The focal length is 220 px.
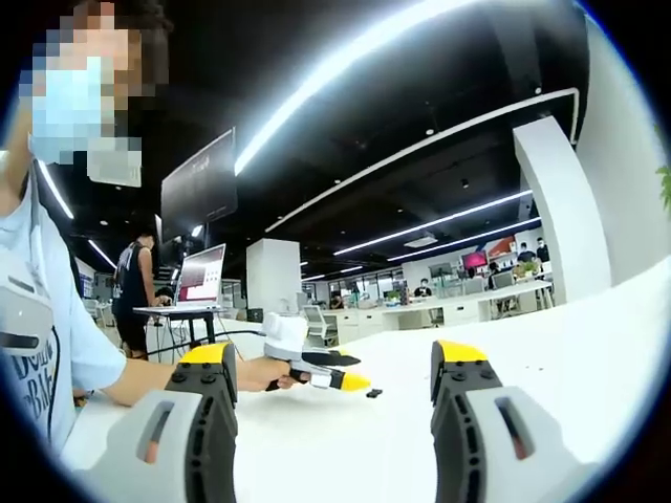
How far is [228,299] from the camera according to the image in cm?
521.0

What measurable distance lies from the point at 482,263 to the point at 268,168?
5124 mm

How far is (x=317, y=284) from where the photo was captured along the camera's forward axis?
17.626 feet

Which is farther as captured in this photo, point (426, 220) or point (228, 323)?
point (426, 220)

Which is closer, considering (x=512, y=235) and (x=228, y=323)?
(x=228, y=323)

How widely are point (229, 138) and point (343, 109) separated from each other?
195.4 cm

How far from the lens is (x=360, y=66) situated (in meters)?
1.635

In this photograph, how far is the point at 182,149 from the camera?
84.29 inches

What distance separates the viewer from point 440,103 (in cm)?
202.8

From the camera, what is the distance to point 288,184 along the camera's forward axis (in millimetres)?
3551

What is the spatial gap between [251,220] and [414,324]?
384.6 cm

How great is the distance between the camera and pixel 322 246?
18.287ft

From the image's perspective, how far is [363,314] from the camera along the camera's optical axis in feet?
9.594

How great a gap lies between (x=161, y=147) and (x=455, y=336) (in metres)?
3.377

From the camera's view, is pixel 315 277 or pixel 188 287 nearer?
pixel 188 287

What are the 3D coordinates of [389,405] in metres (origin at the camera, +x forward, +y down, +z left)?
(0.272, 0.244, -0.086)

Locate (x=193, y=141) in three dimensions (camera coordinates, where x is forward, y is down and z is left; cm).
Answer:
(209.3, -132.8, 174.9)
